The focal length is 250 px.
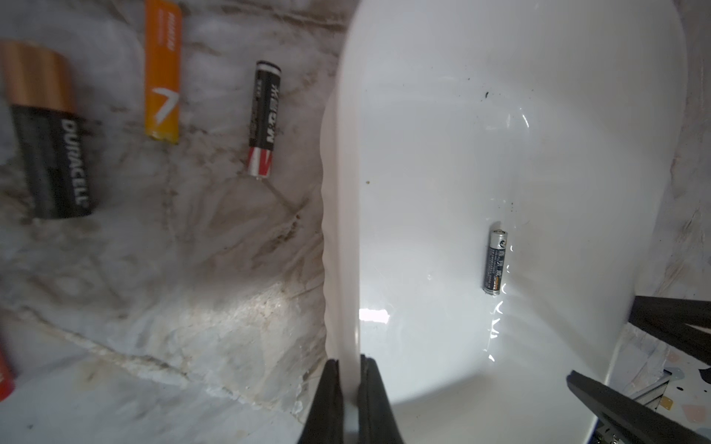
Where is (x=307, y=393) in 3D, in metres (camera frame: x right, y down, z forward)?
(-0.027, 0.094, 0.155)

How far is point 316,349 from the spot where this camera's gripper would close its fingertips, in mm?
60

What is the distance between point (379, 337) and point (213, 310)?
0.097 metres

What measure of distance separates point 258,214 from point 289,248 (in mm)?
22

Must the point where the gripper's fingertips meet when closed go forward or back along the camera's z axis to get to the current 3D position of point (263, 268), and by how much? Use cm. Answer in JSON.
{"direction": "forward", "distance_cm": 3.1}

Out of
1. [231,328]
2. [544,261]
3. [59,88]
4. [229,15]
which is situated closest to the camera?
[59,88]

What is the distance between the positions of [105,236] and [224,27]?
9.1cm

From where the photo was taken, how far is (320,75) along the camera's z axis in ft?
0.382

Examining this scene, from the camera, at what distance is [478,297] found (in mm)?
186

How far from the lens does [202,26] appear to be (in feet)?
0.315

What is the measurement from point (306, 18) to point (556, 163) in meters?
0.167

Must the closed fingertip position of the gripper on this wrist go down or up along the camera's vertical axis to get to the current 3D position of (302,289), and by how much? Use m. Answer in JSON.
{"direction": "up", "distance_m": 0.020}

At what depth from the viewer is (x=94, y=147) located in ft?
0.301

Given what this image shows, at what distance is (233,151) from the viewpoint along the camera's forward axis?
110 mm

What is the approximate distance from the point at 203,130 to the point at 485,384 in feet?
0.793

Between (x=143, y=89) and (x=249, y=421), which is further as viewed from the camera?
(x=249, y=421)

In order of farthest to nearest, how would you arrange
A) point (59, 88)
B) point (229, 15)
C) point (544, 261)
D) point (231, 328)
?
point (544, 261)
point (231, 328)
point (229, 15)
point (59, 88)

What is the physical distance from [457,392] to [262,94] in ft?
0.726

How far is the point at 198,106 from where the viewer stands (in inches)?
3.99

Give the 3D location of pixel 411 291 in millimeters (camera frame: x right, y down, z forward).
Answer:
(39, 37, 162)

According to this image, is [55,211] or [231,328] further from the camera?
[231,328]

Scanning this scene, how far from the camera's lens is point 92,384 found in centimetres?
10.9

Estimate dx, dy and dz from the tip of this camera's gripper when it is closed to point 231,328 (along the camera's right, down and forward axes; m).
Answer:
(-0.061, -0.004, 0.032)

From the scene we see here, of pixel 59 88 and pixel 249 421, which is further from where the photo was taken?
pixel 249 421

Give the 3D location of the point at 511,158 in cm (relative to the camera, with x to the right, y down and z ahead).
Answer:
(10.6, -4.5, 16.5)

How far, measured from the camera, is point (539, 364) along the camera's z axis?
17.7 cm

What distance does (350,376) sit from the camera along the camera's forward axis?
0.247ft
